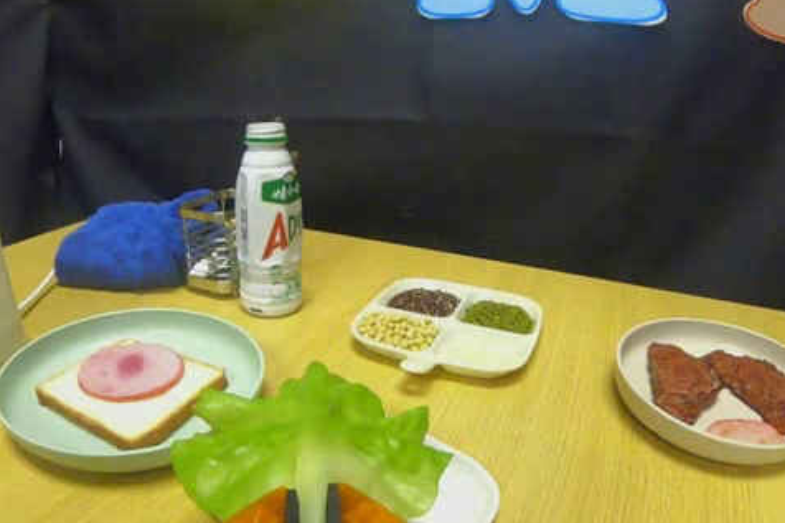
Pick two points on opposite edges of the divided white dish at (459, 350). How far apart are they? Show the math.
True span ≈ 17.3 cm
Edges: (352, 322), (541, 332)
Apparent span = √((541 - 352)² + (332 - 322)²) = 189 px
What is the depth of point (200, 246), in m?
0.577
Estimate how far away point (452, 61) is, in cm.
69.4
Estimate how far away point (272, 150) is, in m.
0.473
